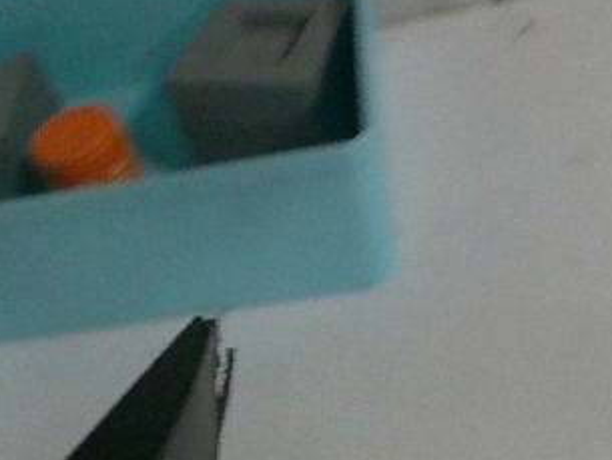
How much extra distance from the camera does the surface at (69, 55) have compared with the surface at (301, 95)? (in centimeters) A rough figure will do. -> 16
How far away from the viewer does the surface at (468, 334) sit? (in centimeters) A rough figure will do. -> 39
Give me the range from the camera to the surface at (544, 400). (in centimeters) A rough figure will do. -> 36
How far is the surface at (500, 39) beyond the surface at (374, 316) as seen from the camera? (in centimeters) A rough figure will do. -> 13
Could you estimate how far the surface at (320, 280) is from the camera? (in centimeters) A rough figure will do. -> 40
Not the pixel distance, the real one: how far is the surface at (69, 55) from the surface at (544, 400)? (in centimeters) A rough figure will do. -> 41
